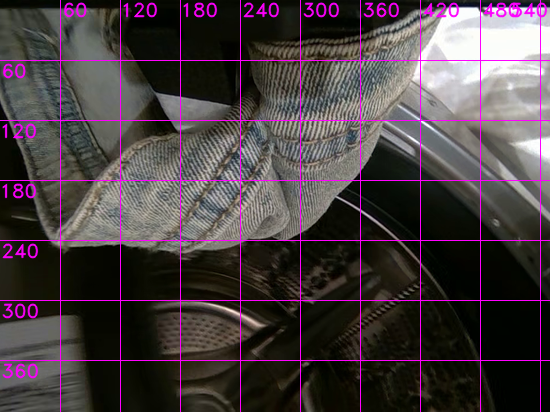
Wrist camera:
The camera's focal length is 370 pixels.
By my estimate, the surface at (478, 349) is 40.0 centimetres from the camera.
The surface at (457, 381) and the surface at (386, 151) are 28.0 centimetres apart.
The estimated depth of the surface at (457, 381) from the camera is 41.1 centimetres.
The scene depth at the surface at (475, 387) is 39.1 centimetres.
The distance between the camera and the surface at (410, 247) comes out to 45.7 centimetres.
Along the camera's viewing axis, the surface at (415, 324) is 46.0 centimetres out.
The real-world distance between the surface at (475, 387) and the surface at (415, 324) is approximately 9.5 centimetres.
